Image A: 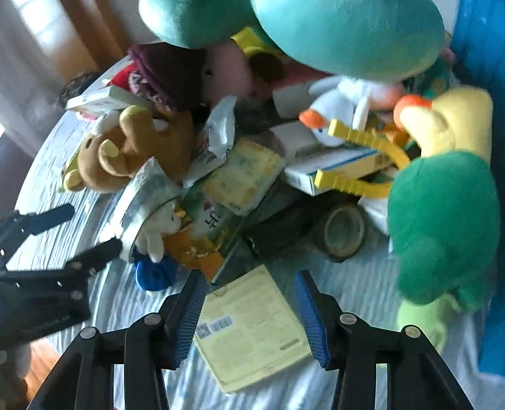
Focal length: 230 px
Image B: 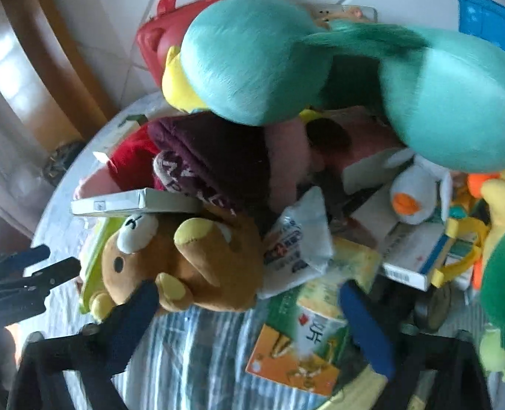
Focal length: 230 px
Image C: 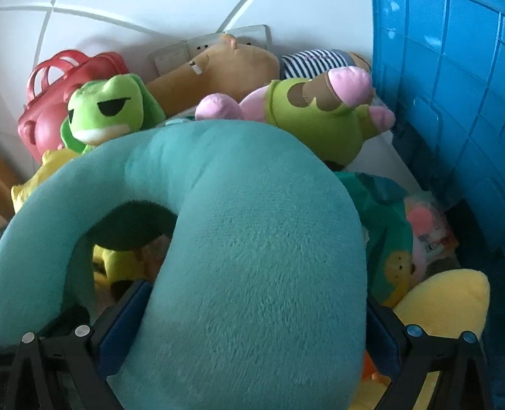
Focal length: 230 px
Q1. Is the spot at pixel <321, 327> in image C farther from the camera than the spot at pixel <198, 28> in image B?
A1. nope

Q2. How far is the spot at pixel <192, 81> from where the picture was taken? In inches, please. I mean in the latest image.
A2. 13 inches

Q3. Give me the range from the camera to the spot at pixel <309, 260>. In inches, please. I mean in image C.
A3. 3 inches

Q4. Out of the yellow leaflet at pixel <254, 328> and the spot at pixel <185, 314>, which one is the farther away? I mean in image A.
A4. the yellow leaflet at pixel <254, 328>

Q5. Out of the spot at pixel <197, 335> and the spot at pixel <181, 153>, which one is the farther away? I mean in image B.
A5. the spot at pixel <197, 335>

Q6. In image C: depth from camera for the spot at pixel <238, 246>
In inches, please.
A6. 3 inches

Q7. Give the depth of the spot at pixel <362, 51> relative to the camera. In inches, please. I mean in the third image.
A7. 16 inches

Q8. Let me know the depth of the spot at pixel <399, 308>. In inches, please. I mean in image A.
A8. 7 inches

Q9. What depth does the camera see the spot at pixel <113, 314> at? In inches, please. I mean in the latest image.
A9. 3 inches

